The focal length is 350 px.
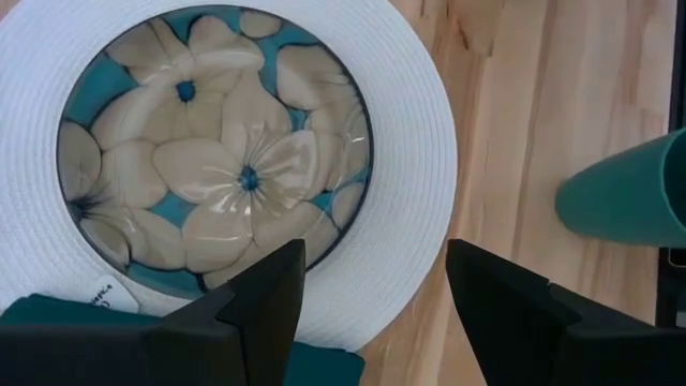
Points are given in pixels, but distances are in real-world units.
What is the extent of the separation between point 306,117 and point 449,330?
0.662ft

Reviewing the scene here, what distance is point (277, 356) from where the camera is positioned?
7.9cm

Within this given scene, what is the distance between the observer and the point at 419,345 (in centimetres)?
26.8

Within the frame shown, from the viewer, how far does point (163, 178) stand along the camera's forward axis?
9.81 inches

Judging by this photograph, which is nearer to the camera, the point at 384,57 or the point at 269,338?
the point at 269,338

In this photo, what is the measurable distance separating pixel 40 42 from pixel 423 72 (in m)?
0.30

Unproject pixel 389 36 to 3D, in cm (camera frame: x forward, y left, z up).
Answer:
(30.1, -3.8, 13.9)

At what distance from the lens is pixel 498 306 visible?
7.7 cm

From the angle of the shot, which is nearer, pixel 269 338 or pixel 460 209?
pixel 269 338

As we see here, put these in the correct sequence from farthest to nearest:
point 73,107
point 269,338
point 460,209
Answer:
point 460,209, point 73,107, point 269,338

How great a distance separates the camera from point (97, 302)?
9.36 inches

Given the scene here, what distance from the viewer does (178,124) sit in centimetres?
25.7

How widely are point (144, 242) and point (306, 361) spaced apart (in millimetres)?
138

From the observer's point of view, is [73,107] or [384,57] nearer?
[73,107]

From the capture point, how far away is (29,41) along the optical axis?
0.26m

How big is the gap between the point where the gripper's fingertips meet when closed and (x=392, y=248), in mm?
168

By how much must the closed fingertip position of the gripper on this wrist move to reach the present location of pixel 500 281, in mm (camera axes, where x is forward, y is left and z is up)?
(-33, -24, 0)

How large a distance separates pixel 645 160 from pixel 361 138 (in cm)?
18.4

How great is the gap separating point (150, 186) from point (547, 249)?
0.32 metres

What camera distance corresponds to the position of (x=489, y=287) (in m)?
0.08

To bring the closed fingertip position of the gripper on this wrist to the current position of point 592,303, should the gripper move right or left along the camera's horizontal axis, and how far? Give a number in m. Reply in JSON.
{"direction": "right", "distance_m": 0.037}

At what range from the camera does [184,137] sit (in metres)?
0.26

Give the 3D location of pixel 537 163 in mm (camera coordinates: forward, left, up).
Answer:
(307, -170, 29)

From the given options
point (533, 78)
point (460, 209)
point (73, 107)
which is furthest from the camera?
point (533, 78)

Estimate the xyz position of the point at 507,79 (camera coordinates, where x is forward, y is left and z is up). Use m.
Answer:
(0.317, -0.148, 0.107)

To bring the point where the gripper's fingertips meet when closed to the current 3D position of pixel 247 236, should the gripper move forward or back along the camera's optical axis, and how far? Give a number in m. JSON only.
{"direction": "forward", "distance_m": 0.140}

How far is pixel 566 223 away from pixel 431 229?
12.2cm
